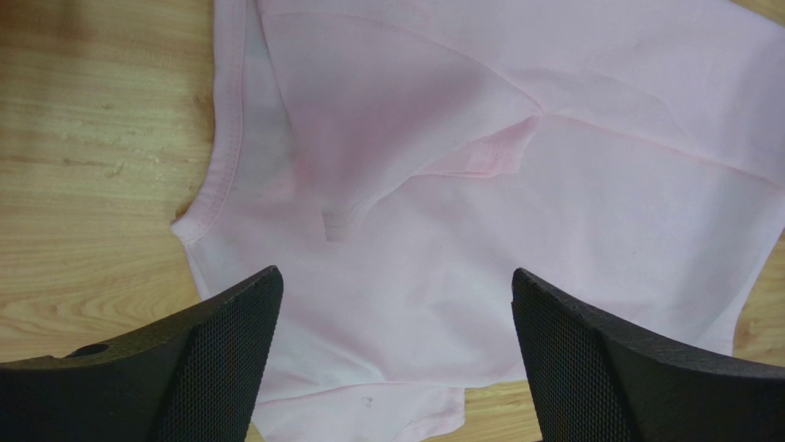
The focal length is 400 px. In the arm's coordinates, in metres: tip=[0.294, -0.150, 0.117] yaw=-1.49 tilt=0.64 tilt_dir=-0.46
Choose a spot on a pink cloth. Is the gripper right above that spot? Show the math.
Pink cloth: at (464, 140)
Going straight down, the gripper lands at: (334, 201)
Gap right in the image ≈ 0.088 m
Gap up in the image ≈ 0.033 m
Image right, in the arm's axes = (cos(yaw), sin(yaw)) = (cos(-1.49), sin(-1.49)) = (0.081, -0.997)
Image up, in the arm's axes = (-sin(yaw), cos(yaw)) = (0.997, 0.081)
Move = gap right × image right + gap up × image up = 0.088 × (0.081, -0.997) + 0.033 × (0.997, 0.081) = (0.040, -0.085) m
Target = tip + move = (0.294, -0.150) + (0.040, -0.085) = (0.334, -0.235) m
Distance to move = √(0.040² + (-0.085)²) = 0.094 m
Lined up (within 0.02 m)? 0.094 ≥ 0.02, so no
